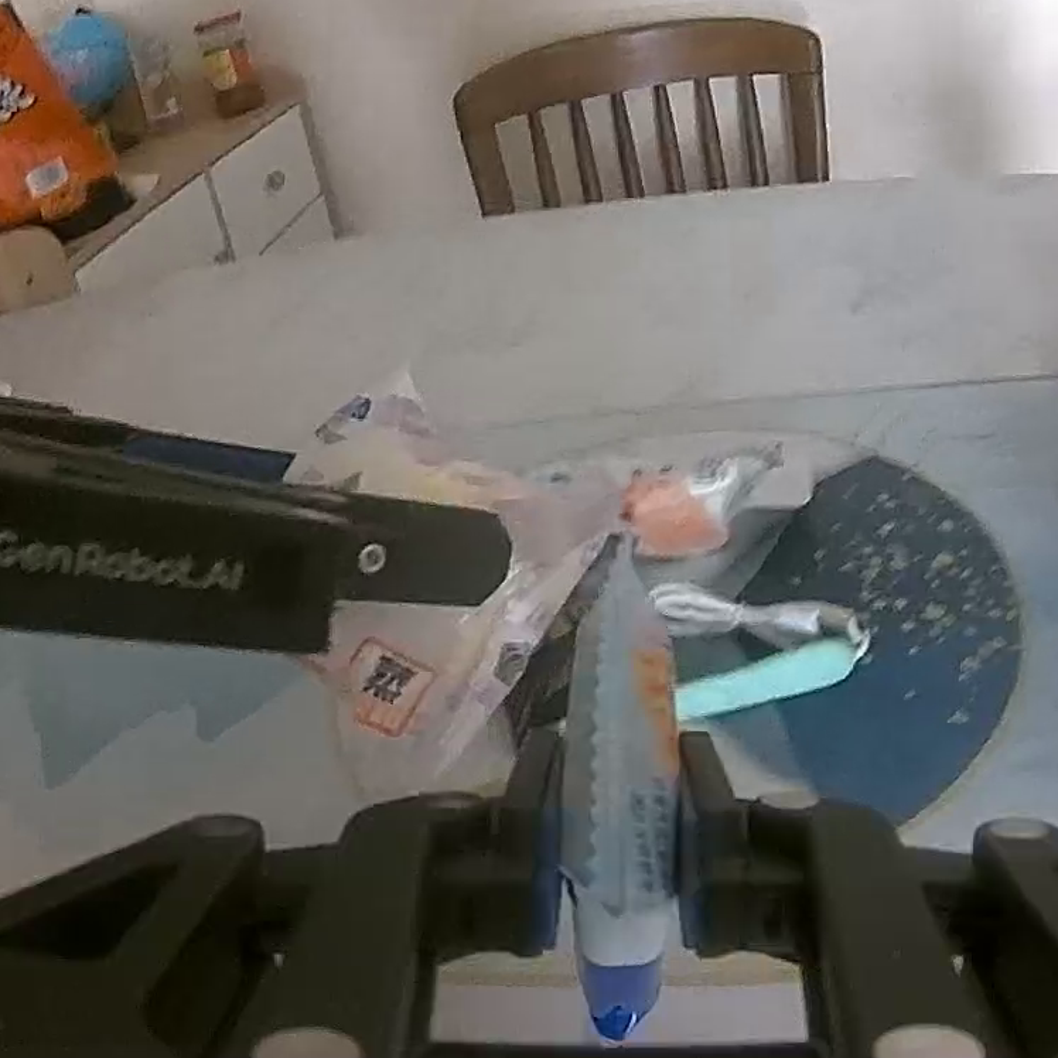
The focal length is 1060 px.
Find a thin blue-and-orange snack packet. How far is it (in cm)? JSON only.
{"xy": [632, 758], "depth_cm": 12.3}
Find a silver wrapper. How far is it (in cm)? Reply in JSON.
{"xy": [754, 509], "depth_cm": 39.4}
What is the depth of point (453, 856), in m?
0.101
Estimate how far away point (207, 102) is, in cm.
131.8
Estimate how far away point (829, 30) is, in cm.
124.0
